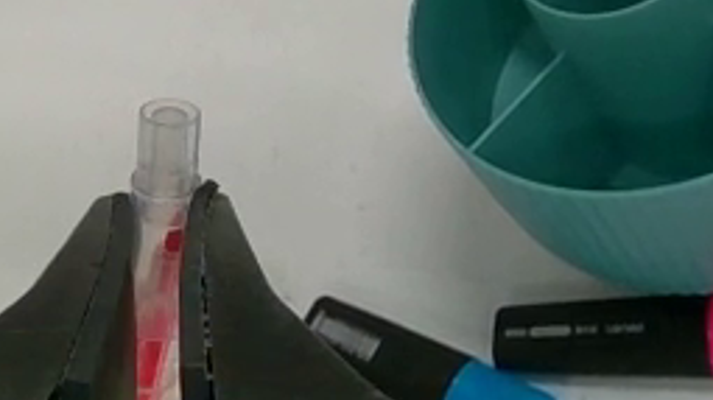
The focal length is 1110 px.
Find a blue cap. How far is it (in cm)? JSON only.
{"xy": [485, 395], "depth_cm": 36.9}
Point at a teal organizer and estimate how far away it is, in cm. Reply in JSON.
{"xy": [669, 37], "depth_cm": 30.5}
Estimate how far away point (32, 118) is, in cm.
62.0
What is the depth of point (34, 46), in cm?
65.6
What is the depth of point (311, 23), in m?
0.537
